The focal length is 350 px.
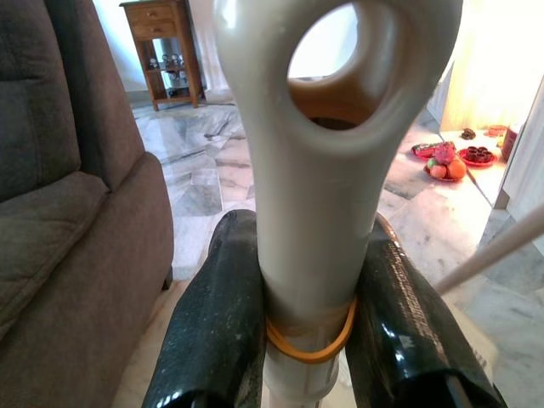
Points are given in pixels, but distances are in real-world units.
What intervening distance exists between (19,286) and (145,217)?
366 millimetres

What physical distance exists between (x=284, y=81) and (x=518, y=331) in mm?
1066

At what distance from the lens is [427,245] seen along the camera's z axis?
3.745 ft

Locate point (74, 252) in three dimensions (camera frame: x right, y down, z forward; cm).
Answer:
(-34.8, 8.8, 60.1)

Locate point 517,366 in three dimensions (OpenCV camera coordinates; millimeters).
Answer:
(562, 380, 797)

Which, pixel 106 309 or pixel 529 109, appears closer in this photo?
pixel 106 309

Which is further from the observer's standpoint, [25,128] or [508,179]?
[508,179]

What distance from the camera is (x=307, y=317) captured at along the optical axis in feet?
0.224

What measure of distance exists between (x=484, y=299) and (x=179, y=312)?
1.093 m

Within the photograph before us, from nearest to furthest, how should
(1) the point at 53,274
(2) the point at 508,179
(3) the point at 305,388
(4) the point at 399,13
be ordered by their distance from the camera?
1. (4) the point at 399,13
2. (3) the point at 305,388
3. (1) the point at 53,274
4. (2) the point at 508,179

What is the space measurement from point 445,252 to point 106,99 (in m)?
1.060

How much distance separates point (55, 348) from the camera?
1.757 ft

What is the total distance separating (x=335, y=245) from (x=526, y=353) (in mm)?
1024

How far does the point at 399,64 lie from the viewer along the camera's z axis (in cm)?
6.3

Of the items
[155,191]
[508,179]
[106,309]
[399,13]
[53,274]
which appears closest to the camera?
[399,13]

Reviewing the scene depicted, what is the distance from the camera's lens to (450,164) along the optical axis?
1.407 m

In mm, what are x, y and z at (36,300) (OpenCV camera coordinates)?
(-354, 146, 512)

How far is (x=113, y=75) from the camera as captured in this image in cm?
80.2

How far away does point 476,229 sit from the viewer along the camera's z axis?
1.181 meters

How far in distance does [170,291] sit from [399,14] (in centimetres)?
112.5

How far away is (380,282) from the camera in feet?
0.209

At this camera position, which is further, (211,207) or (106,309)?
(211,207)

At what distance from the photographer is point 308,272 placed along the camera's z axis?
6.2cm
